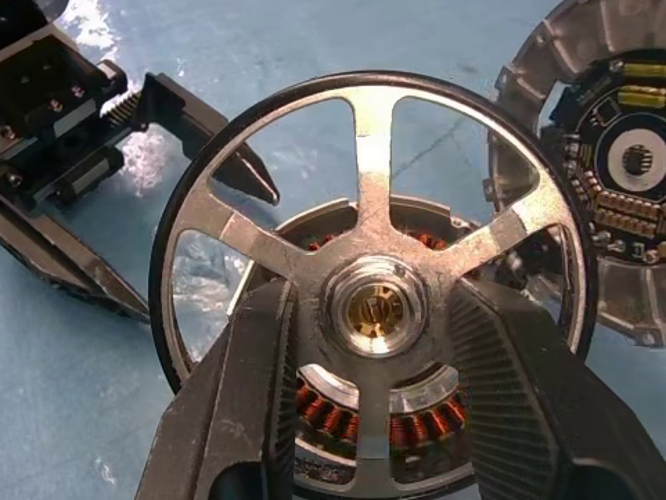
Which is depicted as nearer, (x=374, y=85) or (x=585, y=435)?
(x=585, y=435)

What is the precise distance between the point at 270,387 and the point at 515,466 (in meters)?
0.033

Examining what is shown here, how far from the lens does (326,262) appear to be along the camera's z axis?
0.321 ft

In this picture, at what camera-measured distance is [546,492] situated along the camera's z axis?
0.207 ft

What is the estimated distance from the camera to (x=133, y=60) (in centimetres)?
31.3

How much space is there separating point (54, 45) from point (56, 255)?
79 mm

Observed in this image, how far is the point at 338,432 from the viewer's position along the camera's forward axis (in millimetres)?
145

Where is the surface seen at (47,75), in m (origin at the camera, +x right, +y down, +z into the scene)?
(-0.102, -0.062, 0.186)

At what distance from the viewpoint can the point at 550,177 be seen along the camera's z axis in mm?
106

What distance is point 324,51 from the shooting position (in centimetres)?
31.4

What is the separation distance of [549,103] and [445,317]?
0.319ft

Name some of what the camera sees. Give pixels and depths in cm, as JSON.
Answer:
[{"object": "spoked rotor", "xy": [373, 165], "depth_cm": 9.9}]

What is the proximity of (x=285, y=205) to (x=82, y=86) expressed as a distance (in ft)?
0.318

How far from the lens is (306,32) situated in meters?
0.325

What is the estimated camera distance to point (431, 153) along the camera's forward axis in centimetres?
26.4

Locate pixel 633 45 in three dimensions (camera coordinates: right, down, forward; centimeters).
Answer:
(7.4, -5.1, 13.5)

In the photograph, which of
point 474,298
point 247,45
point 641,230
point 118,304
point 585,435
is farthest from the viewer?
point 247,45

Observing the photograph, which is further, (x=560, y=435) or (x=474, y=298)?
(x=474, y=298)
